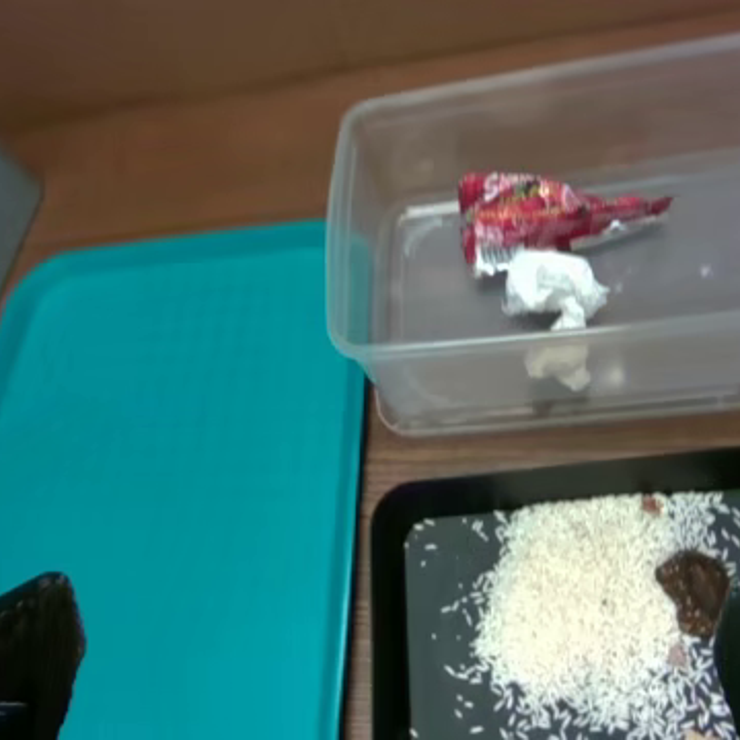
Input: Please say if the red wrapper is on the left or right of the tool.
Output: Right.
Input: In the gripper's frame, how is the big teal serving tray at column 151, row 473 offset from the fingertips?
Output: 16.5 cm to the left, 17.8 cm down and 30.1 cm forward.
